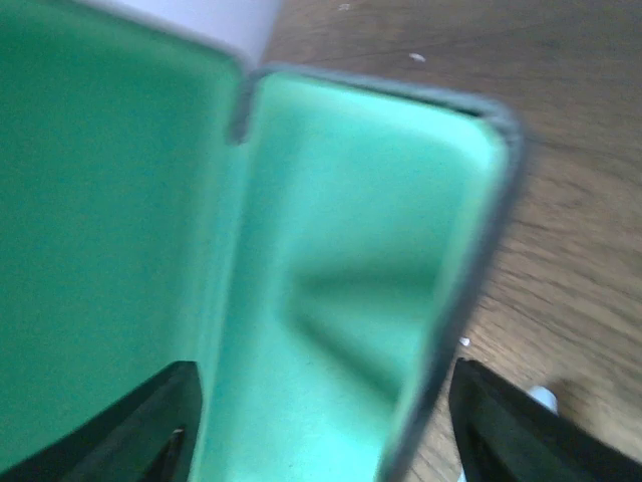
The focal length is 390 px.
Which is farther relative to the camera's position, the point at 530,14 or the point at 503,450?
the point at 530,14

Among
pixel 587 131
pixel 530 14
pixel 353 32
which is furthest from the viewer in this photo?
pixel 353 32

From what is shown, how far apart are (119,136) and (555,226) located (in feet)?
0.740

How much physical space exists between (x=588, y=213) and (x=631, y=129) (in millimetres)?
47

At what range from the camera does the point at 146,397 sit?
0.071 meters

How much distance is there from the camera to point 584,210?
209 millimetres

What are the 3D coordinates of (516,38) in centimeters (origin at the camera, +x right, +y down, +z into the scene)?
(13.6, -14.0, 26.7)

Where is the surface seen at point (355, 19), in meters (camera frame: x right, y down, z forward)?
(0.042, -0.252, 0.443)

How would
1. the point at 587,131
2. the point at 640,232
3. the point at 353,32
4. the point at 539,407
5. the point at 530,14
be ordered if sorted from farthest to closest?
the point at 353,32 > the point at 530,14 > the point at 587,131 > the point at 640,232 > the point at 539,407

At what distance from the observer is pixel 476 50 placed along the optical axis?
29.3 centimetres

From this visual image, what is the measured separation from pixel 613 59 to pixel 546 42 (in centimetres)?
4.7

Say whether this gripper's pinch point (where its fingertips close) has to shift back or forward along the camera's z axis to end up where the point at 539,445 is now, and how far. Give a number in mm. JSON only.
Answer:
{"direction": "back", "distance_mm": 35}

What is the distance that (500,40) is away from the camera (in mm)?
278

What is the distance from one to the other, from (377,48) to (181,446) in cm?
40.2

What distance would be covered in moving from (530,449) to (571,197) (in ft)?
0.639

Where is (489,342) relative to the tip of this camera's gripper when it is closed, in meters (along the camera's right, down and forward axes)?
(0.101, 0.027, 0.140)

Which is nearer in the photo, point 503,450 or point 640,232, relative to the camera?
point 503,450

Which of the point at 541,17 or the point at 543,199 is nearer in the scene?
the point at 543,199

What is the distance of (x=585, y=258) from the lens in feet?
0.668

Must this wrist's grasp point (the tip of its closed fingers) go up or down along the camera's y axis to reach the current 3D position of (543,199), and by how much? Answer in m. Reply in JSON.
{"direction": "up", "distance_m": 0.059}

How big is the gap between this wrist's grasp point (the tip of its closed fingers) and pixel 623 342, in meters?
0.167

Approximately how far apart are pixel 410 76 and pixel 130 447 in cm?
35.2

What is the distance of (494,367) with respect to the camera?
0.229 meters

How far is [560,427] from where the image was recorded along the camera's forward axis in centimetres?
6.2

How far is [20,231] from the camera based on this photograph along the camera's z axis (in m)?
0.140

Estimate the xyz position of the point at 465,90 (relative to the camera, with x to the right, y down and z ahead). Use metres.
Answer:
(0.111, -0.113, 0.293)

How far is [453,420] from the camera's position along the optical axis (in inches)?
3.81
